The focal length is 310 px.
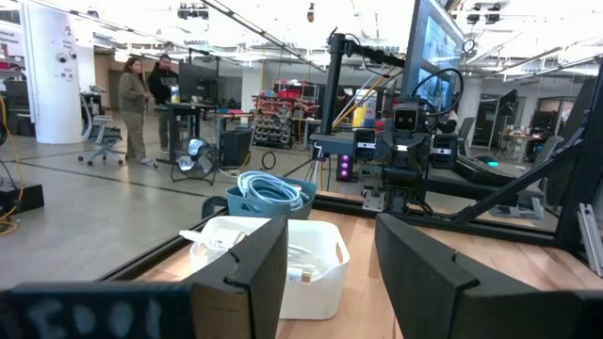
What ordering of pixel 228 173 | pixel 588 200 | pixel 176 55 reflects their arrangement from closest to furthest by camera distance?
pixel 588 200 → pixel 228 173 → pixel 176 55

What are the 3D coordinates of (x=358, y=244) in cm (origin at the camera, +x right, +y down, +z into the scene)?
(10.2, 13.5, 57.5)

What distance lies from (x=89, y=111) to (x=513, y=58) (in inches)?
296.50

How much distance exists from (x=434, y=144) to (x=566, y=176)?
1.410 feet

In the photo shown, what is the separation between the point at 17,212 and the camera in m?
2.85

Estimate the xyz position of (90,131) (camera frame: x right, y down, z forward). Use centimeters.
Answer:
(-385.5, -74.7, 545.5)

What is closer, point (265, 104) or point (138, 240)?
point (138, 240)

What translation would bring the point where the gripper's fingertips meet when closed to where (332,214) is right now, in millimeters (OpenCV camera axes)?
(60, 87, 669)

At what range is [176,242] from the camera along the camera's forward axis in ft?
1.70

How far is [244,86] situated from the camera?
5894mm

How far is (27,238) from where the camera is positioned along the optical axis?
8.004 feet

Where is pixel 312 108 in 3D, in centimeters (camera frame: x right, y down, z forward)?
(14.6, -118.3, 565.4)

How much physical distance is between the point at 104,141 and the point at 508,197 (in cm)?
609.3

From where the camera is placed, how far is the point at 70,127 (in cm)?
524.1

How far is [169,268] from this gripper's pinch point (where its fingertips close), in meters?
0.42

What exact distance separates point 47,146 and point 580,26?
914.3cm

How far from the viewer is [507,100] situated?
5.11 meters

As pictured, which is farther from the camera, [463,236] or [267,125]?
[267,125]

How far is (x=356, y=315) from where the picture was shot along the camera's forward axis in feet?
1.24

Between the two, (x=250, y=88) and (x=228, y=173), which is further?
(x=250, y=88)

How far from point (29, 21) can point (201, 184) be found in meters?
3.75

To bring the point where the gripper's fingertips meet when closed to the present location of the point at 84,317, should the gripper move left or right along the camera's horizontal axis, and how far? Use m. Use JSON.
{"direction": "left", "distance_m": 0.036}

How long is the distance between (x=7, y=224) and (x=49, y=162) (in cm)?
224.0

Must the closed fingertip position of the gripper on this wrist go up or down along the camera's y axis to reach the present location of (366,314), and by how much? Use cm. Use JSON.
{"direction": "down", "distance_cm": 15.9}

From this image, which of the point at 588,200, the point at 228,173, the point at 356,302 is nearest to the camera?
the point at 356,302

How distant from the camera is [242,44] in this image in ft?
18.71

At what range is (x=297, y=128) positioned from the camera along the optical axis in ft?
19.36
